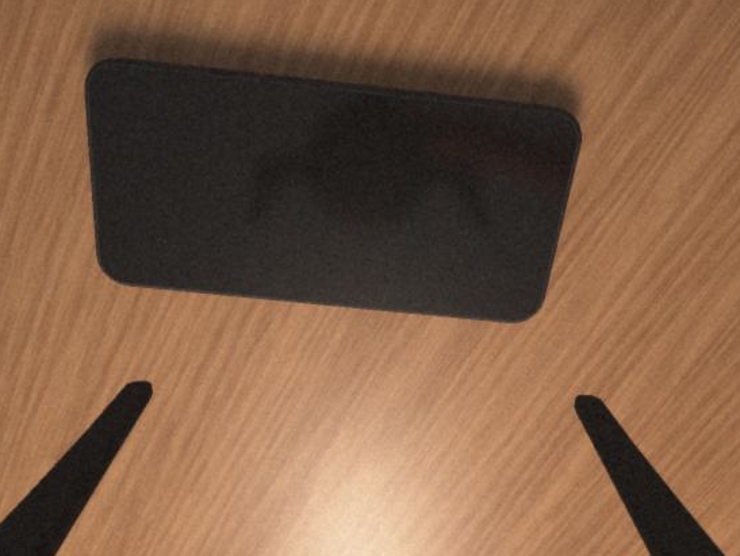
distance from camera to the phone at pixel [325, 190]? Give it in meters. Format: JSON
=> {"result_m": 0.189}
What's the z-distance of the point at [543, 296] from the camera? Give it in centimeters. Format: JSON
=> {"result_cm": 20.4}
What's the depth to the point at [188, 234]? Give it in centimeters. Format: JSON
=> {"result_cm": 19.5}
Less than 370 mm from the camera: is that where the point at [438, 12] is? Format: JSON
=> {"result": true}
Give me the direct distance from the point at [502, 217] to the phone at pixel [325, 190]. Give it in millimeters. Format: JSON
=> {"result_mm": 58}
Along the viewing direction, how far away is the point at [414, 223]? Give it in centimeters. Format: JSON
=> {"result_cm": 19.3}
